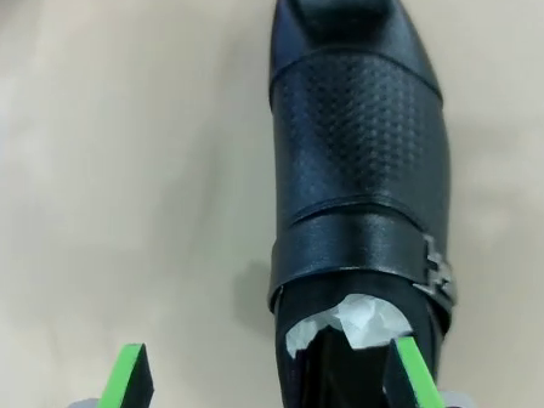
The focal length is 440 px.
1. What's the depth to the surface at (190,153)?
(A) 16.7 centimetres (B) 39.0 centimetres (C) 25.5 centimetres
C
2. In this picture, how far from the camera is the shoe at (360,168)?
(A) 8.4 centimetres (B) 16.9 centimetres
B
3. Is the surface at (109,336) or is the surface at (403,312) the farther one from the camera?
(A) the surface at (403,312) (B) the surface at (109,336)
B
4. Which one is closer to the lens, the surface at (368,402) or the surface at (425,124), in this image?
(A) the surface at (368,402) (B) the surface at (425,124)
A
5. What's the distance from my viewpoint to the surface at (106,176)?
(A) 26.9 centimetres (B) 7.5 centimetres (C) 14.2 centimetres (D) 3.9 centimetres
A
